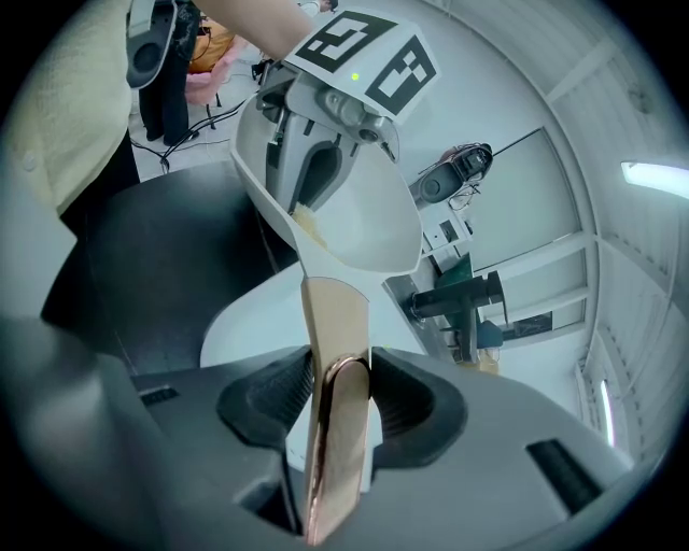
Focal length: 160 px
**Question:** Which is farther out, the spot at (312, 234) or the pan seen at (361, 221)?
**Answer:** pan seen at (361, 221)

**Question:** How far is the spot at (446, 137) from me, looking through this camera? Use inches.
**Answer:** 66.0

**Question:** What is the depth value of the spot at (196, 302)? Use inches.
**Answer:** 4.9

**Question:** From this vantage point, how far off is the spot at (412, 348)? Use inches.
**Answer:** 12.3

